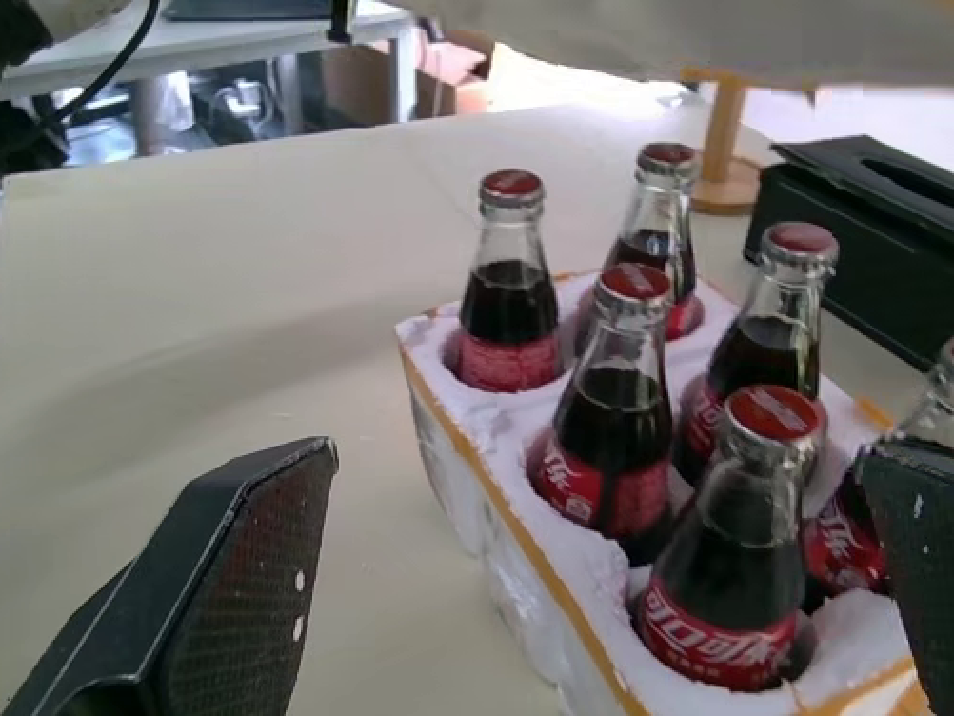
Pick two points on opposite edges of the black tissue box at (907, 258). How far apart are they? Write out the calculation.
Real size: about 14.6 cm
Opposite edges: (874, 340), (945, 169)
Size in pixels = sqrt((945 - 874)^2 + (340 - 169)^2) = 185 px
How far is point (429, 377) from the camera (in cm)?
34.6
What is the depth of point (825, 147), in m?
0.600
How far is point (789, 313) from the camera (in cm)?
29.2
